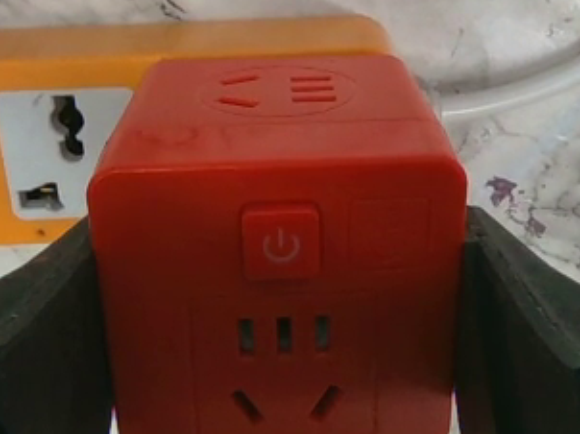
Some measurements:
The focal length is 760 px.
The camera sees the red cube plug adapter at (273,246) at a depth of one hundred seventeen millimetres.
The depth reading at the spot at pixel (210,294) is one hundred twenty-one millimetres.
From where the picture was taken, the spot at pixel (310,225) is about one hundred sixteen millimetres away.
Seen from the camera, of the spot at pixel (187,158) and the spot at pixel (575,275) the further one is the spot at pixel (575,275).
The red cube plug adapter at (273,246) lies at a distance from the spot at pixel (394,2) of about one hundred seven millimetres.
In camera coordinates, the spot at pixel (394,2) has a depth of one hundred ninety-eight millimetres.
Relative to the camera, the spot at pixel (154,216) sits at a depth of one hundred sixteen millimetres.
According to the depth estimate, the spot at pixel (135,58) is one hundred seventy-four millimetres from the camera.
